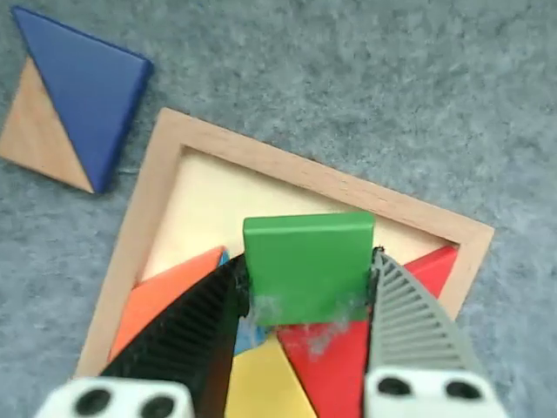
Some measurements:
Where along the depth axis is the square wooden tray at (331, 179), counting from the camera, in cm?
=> 13.2
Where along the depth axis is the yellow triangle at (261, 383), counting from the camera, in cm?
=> 13.9
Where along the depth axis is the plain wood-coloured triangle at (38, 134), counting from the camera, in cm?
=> 12.8
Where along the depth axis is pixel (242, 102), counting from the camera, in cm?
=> 13.7
